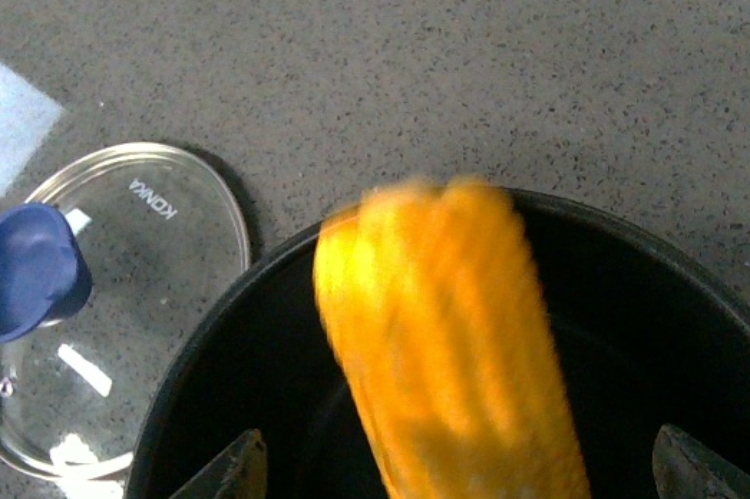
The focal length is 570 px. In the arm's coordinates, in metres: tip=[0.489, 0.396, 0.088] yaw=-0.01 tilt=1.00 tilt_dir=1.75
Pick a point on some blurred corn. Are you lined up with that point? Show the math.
Blurred corn: pixel (468, 450)
Where the gripper would land if lowered straight down: (478, 472)
Offset right in the image ≈ -0.001 m
Offset up in the image ≈ 0.005 m
Image right, in the arm's axes = (cos(yaw), sin(yaw)) = (cos(-0.01), sin(-0.01)) = (1.000, -0.010)
Image up, in the arm's axes = (-sin(yaw), cos(yaw)) = (0.010, 1.000)
Move = offset right × image right + offset up × image up = -0.001 × (1.000, -0.010) + 0.005 × (0.010, 1.000) = (-0.001, 0.005) m
Target = tip + move = (0.489, 0.396) + (-0.001, 0.005) = (0.488, 0.401) m
Length of the move = √((-0.001)² + 0.005²) = 0.005 m
Lined up (within 0.02 m)? 0.005 < 0.02, so yes
